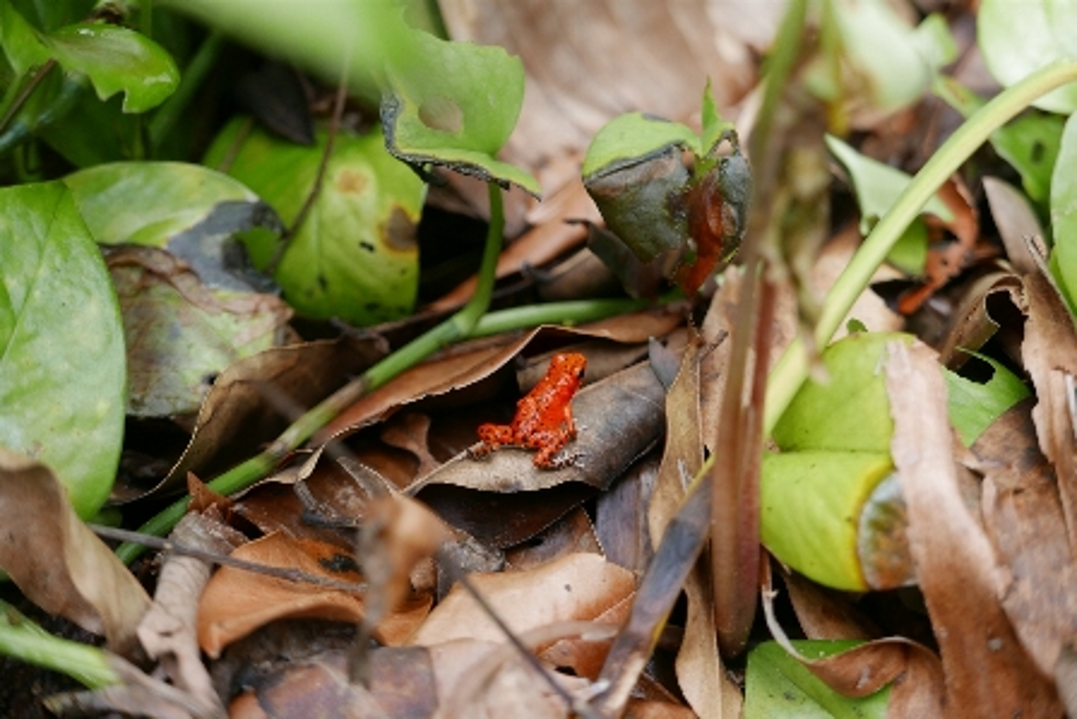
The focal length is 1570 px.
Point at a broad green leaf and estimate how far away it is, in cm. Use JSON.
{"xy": [174, 292], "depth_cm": 31.2}
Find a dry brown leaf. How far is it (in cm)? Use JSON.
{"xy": [486, 366], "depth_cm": 31.2}
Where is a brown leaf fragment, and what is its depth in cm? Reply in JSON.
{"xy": [518, 479], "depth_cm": 28.9}
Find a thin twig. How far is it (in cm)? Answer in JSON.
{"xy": [227, 559], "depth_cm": 26.1}
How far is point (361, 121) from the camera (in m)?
0.354
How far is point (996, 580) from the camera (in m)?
0.254
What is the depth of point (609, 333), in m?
0.321
